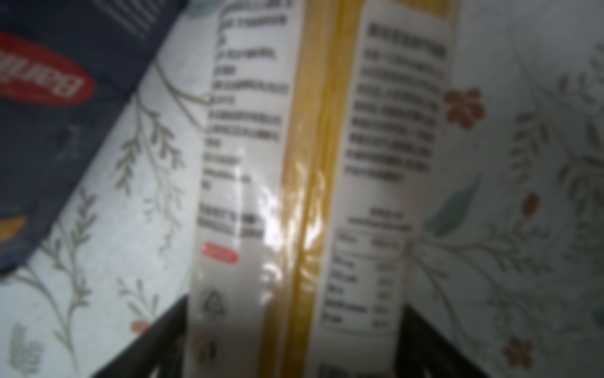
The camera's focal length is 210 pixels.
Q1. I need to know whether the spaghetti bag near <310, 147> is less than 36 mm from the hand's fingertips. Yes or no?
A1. no

